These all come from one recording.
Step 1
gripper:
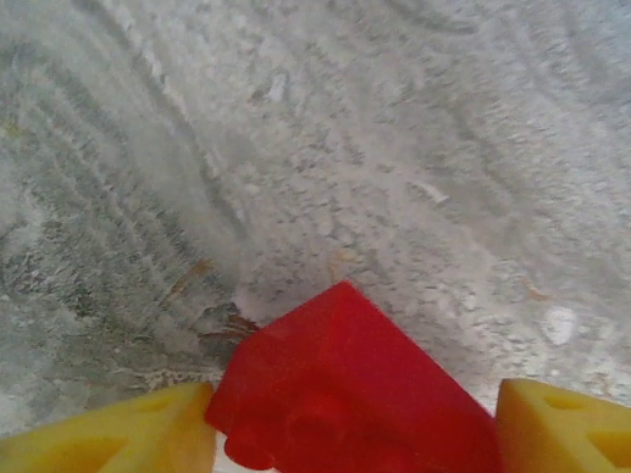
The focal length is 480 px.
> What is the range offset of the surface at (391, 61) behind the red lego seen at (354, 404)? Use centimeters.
About 2.6 cm
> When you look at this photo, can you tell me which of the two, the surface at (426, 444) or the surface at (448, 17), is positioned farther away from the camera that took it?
The surface at (448, 17)
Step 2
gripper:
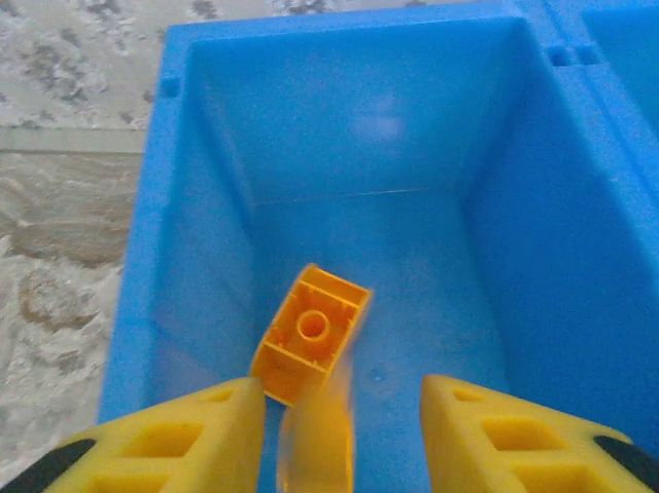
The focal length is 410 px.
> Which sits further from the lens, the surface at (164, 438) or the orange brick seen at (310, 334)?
The orange brick seen at (310, 334)
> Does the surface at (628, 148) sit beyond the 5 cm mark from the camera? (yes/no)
Yes
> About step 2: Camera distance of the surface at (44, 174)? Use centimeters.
About 27.1 cm
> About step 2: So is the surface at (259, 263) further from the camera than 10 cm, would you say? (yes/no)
Yes
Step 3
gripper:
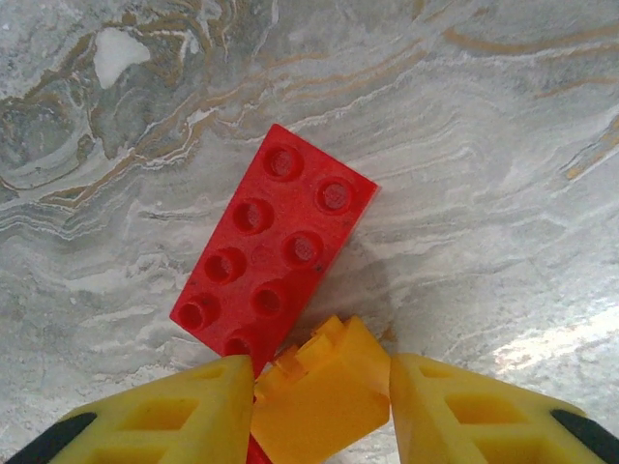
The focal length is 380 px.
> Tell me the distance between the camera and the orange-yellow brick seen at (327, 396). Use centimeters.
About 9.7 cm
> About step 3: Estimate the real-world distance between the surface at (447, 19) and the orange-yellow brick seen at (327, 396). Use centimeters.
About 10.5 cm
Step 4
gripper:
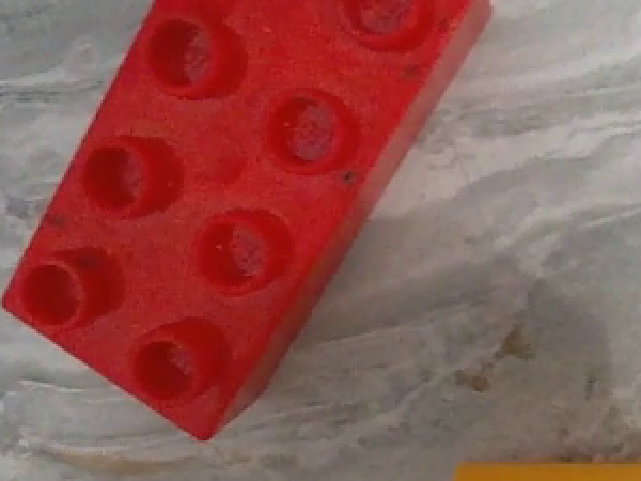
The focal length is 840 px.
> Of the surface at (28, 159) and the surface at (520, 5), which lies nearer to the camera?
The surface at (520, 5)
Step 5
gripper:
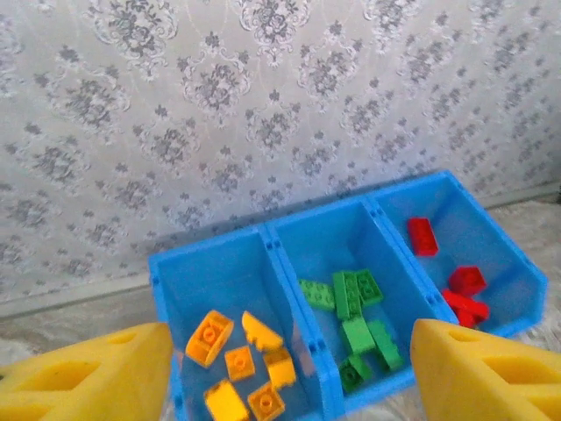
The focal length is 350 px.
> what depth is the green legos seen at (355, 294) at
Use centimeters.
About 48.4 cm
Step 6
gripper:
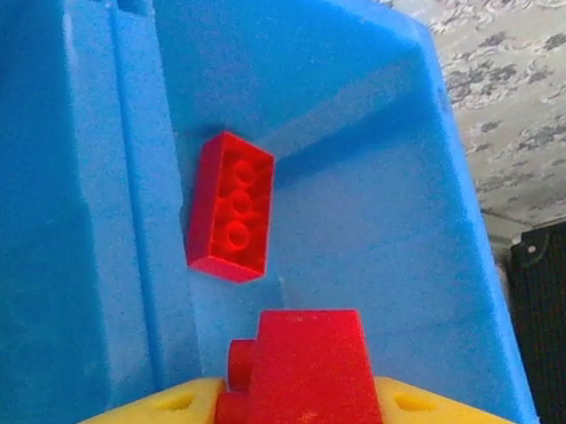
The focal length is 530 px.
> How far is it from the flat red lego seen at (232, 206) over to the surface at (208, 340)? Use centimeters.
About 6.1 cm
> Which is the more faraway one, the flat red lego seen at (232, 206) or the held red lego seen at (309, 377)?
The flat red lego
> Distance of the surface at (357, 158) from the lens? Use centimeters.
About 24.4 cm
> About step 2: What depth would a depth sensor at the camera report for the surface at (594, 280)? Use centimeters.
About 12.9 cm
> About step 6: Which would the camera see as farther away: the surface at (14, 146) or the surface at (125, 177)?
The surface at (14, 146)
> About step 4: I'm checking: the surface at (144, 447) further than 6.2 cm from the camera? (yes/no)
Yes
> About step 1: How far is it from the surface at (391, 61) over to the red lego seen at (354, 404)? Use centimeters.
About 7.1 cm
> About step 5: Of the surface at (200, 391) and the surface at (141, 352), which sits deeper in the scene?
The surface at (200, 391)
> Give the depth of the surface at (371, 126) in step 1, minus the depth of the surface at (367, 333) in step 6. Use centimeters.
-13.5 cm
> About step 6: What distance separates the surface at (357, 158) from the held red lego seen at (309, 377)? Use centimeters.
About 17.5 cm
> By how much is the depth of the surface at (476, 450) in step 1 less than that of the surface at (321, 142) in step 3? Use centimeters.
2.4 cm
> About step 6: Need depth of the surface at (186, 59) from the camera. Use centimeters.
About 18.7 cm
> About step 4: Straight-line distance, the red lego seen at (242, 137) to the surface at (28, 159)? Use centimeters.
About 4.4 cm
